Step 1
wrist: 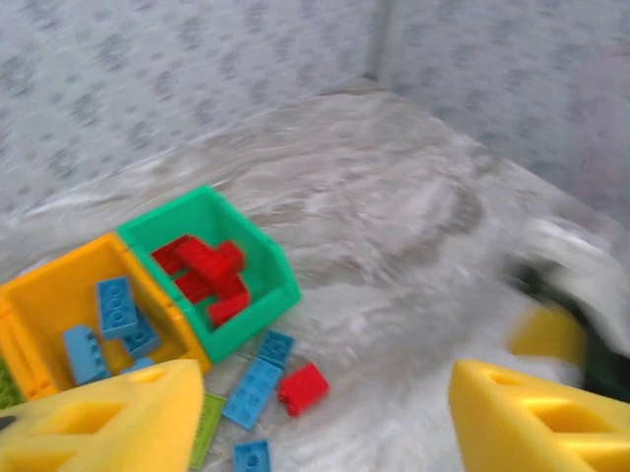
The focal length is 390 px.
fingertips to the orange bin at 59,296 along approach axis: 26.8 cm
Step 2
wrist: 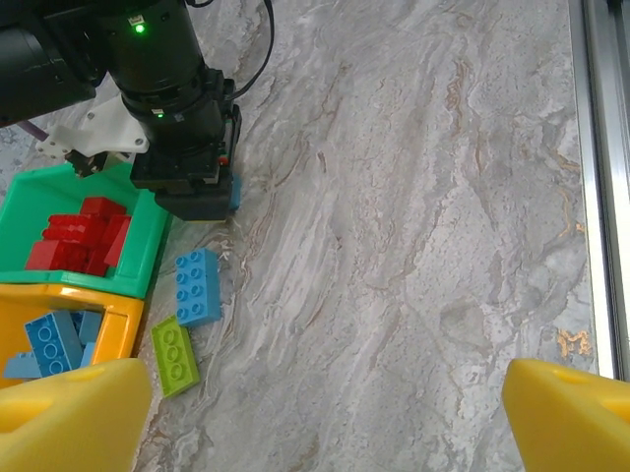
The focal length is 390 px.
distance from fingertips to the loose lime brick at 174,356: 27.7 cm
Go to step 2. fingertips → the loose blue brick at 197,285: 25.8 cm
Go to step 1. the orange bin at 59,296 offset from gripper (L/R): 28.2 cm left
